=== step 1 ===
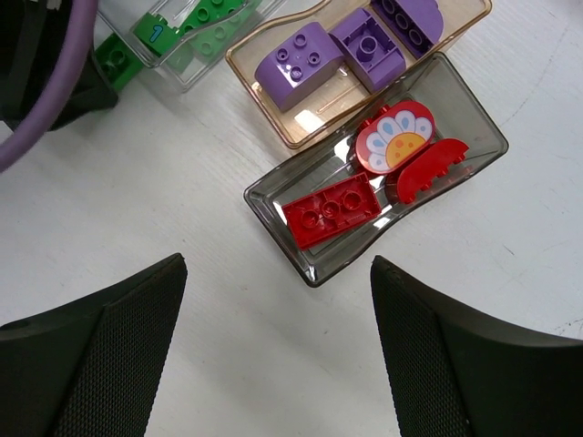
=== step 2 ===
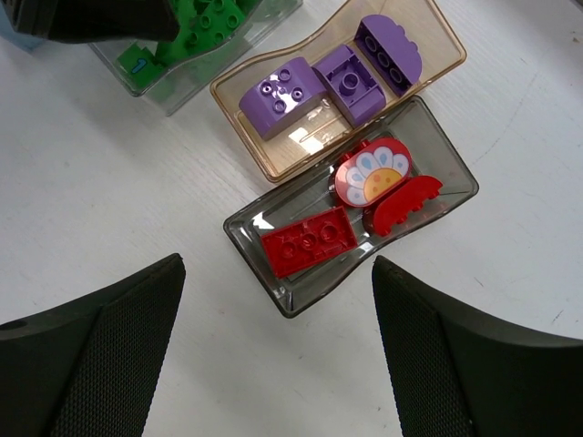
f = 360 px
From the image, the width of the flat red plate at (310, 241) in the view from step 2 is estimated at 3.3 cm.
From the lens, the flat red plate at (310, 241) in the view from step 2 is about 25.9 cm away.
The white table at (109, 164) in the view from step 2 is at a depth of 30.1 cm.
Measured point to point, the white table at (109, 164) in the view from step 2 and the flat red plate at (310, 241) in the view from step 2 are 18.4 cm apart.
